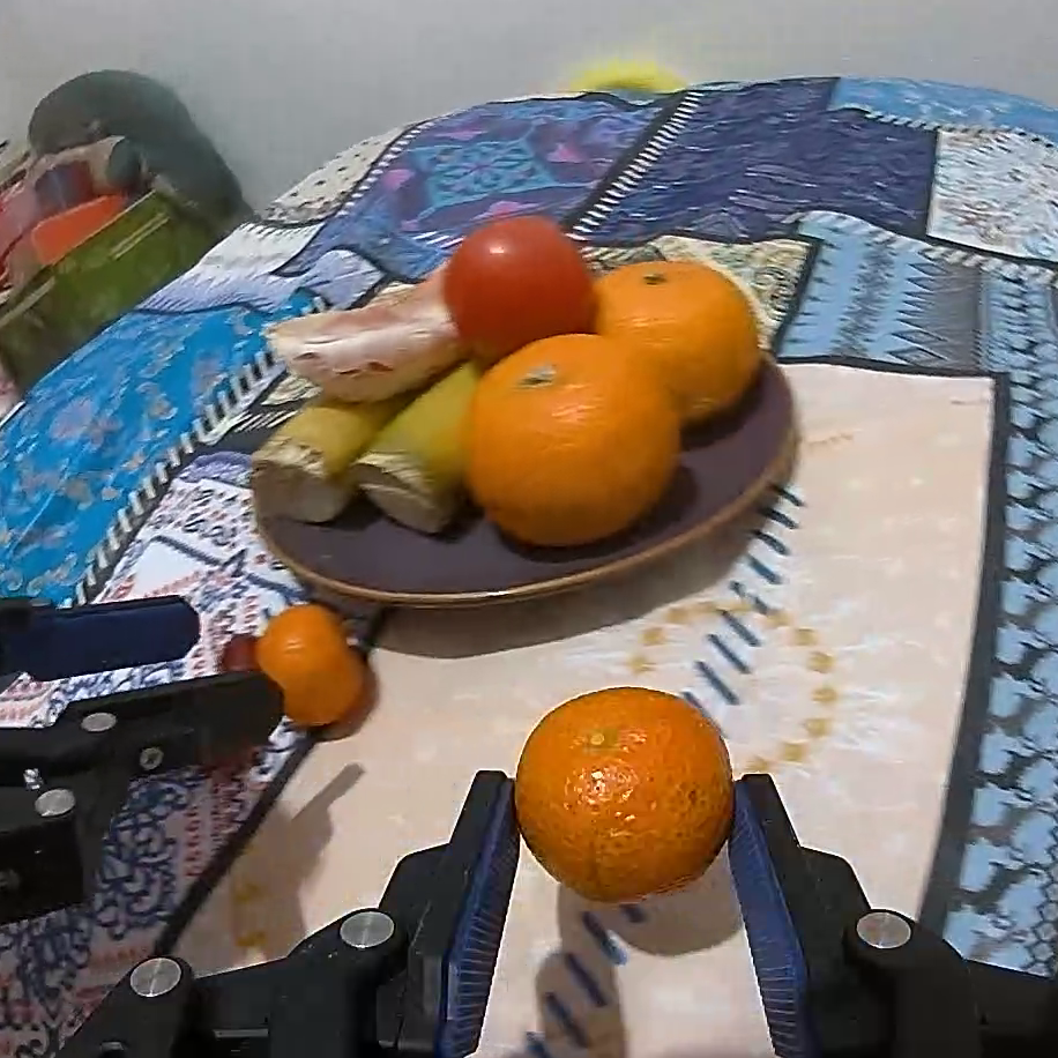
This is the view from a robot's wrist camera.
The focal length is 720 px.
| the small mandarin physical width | 0.03 m |
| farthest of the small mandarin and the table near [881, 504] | The table |
